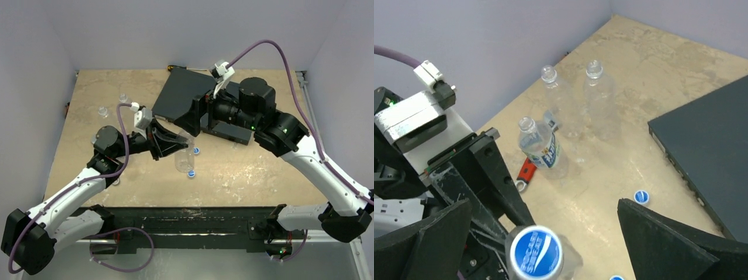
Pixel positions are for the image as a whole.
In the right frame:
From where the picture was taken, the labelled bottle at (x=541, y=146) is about 49.3 cm away.
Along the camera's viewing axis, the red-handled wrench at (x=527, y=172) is 63.1 cm out.
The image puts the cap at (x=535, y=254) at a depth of 13.8 cm.
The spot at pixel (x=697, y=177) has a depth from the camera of 47.2 cm.
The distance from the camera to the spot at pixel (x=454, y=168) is 20.5 cm.
